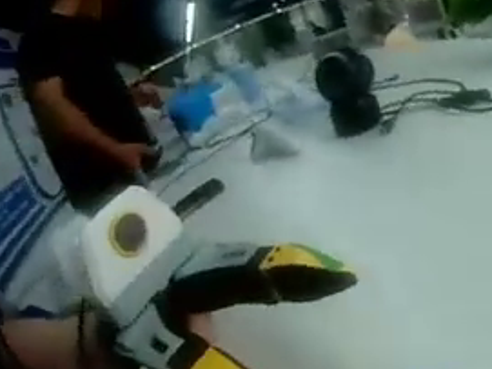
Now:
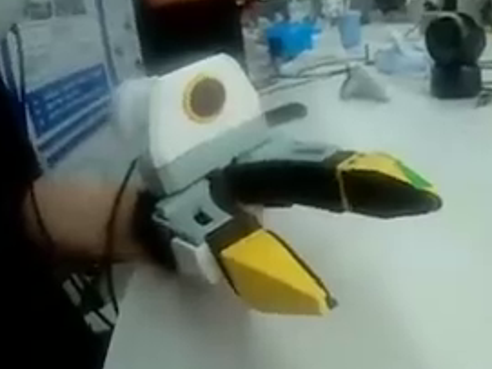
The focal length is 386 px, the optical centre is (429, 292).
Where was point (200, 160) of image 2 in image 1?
[142, 290]
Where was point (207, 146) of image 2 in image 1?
[144, 275]
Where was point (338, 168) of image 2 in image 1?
[261, 267]
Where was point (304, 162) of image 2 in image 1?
[230, 267]
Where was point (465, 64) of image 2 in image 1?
[360, 97]
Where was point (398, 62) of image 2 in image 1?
[298, 108]
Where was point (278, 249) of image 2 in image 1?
[229, 365]
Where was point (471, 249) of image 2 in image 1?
[401, 295]
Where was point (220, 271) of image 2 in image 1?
out of view
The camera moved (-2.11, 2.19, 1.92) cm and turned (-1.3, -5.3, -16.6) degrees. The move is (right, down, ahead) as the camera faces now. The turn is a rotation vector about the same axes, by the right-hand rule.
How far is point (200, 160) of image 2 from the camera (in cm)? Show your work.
Same point in image 1: (142, 290)
Lens distortion: too large to triangulate
Estimated depth ≈ 16.2 cm
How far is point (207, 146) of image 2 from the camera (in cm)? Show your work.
Same point in image 1: (144, 275)
Lens distortion: too large to triangulate
Estimated depth ≈ 16.1 cm
